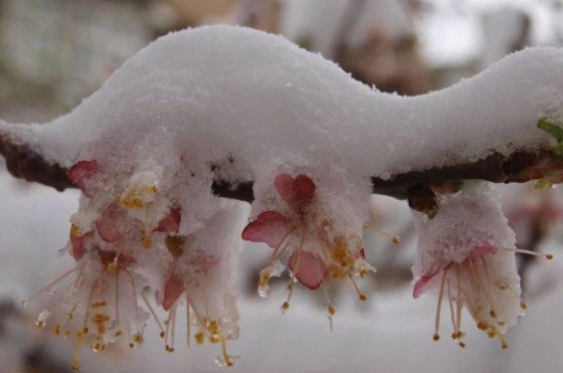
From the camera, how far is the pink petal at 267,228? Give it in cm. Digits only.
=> 19.6
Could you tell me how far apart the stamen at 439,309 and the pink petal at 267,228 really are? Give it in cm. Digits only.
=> 3.9
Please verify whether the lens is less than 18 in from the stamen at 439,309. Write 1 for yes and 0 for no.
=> 1
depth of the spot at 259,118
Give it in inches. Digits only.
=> 8.0
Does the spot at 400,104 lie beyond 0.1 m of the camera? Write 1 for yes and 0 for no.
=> 1
